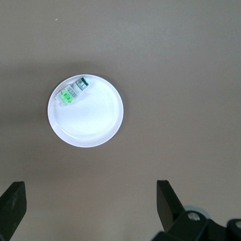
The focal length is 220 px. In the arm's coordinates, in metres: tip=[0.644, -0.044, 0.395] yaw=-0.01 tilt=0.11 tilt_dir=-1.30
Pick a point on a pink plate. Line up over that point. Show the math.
Pink plate: at (85, 111)
Going straight down, the gripper lands at: (95, 93)
Gap right in the picture ≈ -0.025 m
Gap up in the picture ≈ -0.045 m
Picture right, in the arm's axes = (cos(yaw), sin(yaw)) = (cos(-0.01), sin(-0.01)) = (1.000, -0.010)
Picture up, in the arm's axes = (-sin(yaw), cos(yaw)) = (0.010, 1.000)
Move = gap right · picture right + gap up · picture up = -0.025 · (1.000, -0.010) + (-0.045) · (0.010, 1.000) = (-0.025, -0.045) m
Goal = tip + move = (0.644, -0.044) + (-0.025, -0.045) = (0.619, -0.089) m
Distance to move = √((-0.025)² + (-0.045)²) = 0.051 m
Lined up before the move (within 0.02 m)? 0.051 ≥ 0.02, so no
